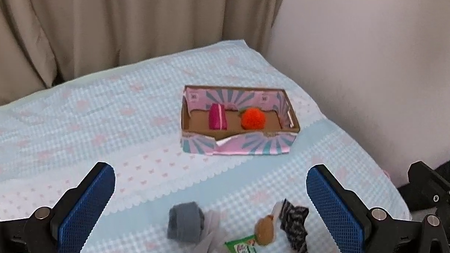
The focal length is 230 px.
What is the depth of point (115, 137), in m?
0.633
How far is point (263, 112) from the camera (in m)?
0.744
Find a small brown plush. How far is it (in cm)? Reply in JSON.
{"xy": [265, 228], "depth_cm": 43.3}
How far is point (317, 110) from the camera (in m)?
0.786
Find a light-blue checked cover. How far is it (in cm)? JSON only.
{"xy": [62, 140], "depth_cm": 59.1}
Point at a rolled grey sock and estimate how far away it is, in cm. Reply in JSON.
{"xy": [184, 222], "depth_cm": 42.0}
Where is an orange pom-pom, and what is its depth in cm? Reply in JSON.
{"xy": [252, 118], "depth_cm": 65.9}
